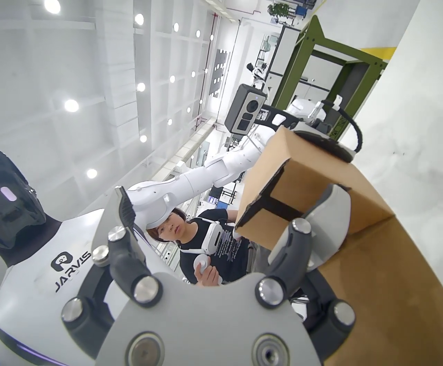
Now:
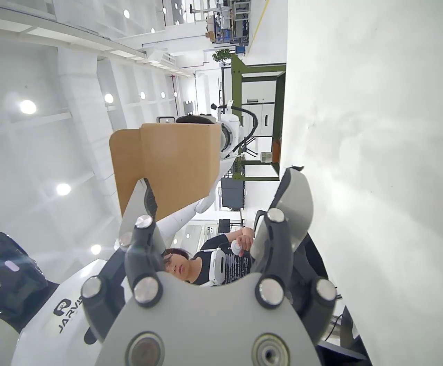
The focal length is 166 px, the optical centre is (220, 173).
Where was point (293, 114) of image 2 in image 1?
[372, 124]
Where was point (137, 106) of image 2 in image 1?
[166, 38]
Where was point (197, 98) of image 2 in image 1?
[233, 51]
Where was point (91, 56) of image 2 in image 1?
out of view
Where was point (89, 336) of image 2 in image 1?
hidden
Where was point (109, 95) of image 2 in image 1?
[140, 15]
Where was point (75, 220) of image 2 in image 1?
[77, 140]
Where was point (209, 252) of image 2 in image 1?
[208, 222]
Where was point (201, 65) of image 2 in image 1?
[251, 13]
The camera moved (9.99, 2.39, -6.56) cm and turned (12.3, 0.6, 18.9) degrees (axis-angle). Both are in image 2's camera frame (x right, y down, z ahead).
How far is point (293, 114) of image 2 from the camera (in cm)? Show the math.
In image 1: (372, 124)
Lens distortion: too large to triangulate
Depth: about 44.9 cm
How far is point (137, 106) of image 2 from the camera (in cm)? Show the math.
In image 1: (166, 38)
Lens distortion: too large to triangulate
Depth: about 453.5 cm
